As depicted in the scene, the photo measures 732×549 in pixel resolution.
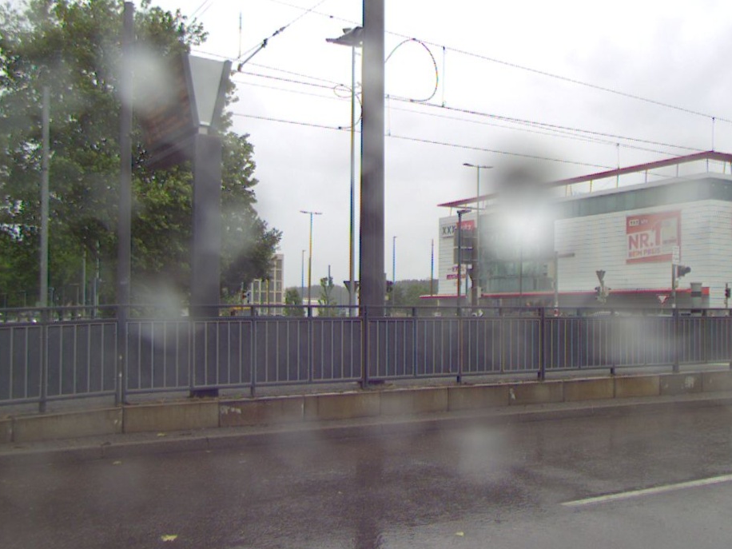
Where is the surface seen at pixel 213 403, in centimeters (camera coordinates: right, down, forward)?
(-157, 129, 805)

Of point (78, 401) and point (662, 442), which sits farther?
point (662, 442)

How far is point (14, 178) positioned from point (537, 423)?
1194 inches

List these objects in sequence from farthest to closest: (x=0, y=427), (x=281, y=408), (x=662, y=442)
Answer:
(x=662, y=442), (x=281, y=408), (x=0, y=427)

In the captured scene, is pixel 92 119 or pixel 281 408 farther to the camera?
pixel 92 119

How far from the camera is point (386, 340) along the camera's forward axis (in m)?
9.47

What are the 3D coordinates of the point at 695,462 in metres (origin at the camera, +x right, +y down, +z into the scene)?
(5.24, 2.87, 12.52)

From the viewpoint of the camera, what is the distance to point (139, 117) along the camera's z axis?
962cm

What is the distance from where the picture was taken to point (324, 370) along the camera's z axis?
29.5ft

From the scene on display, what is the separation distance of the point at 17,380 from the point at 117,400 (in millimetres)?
913

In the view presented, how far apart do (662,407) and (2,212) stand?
31.2 m

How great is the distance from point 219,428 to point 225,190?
31.6 meters

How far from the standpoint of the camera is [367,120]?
996cm

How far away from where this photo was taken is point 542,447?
10.6 meters

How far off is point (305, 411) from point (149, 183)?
29.0 metres

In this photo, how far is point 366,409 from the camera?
907cm

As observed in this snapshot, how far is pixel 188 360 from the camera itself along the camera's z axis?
8.15 meters

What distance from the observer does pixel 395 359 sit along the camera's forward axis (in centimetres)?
956

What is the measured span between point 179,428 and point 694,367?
27.6ft

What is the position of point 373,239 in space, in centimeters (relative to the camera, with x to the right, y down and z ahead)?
(9, -42, 985)

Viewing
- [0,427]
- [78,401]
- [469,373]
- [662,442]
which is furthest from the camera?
[662,442]

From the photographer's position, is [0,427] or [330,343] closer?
[0,427]

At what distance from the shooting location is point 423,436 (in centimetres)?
920
